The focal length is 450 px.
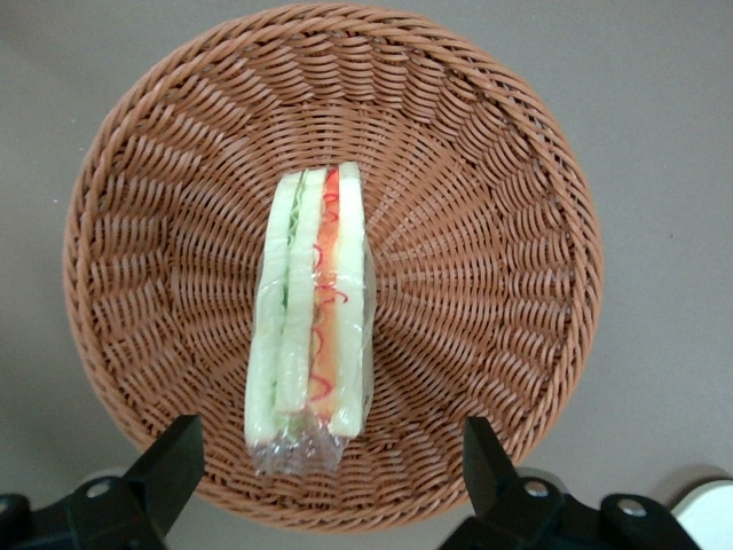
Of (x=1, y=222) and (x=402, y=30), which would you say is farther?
(x=1, y=222)

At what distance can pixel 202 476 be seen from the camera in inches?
5.84

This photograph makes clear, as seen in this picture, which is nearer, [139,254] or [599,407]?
[139,254]

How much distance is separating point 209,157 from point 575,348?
9.49 inches

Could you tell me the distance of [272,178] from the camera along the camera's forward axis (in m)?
0.27

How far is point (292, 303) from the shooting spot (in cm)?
19.1

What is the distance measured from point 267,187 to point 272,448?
0.531ft

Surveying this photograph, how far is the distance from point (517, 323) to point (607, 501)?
7.19 inches

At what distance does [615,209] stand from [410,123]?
0.475 feet

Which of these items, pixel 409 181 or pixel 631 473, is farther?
pixel 631 473

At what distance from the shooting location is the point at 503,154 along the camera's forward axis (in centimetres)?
24.7

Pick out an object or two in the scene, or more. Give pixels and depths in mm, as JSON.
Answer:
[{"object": "wicker basket", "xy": [139, 230], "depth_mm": 264}, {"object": "wrapped sandwich", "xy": [309, 309], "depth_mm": 190}]

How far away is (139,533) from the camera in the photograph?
0.273 ft

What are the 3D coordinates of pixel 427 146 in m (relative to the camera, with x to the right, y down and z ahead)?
(0.035, -0.082, 0.270)

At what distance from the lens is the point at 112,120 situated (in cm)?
22.8

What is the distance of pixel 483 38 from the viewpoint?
0.27 meters

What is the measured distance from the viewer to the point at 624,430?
31.3 cm

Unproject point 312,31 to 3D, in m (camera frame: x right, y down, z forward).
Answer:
(-0.028, -0.123, 0.219)
